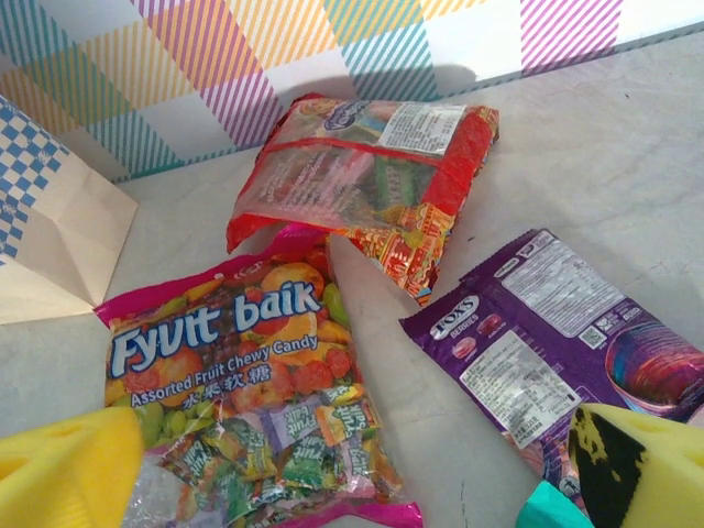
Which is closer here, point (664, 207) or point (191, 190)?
point (664, 207)

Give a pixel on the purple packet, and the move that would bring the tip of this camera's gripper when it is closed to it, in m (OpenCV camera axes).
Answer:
(561, 330), offset (0.138, 0.007, 0.187)

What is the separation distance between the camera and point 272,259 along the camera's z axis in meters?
0.36

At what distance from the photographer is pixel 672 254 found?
307mm

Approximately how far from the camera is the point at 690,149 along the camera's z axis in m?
0.34

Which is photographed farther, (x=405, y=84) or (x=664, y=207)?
(x=405, y=84)

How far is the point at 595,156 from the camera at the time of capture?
14.47 inches

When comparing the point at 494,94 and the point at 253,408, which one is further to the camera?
the point at 494,94

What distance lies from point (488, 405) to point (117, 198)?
47.8 centimetres

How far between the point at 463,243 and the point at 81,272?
15.70 inches

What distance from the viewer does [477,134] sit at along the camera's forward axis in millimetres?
371

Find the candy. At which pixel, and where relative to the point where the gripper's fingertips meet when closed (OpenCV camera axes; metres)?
(242, 385), offset (-0.072, 0.046, 0.200)

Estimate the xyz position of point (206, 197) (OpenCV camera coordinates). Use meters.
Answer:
(-0.168, -0.082, 0.517)

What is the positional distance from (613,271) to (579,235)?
0.04 metres

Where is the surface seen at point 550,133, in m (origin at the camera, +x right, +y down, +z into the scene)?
(0.188, -0.121, 0.395)

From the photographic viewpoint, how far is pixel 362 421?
0.943 feet

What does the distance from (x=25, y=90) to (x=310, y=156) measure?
380 mm

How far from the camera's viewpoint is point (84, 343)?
0.46 meters

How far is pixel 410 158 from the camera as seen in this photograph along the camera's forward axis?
0.36 m
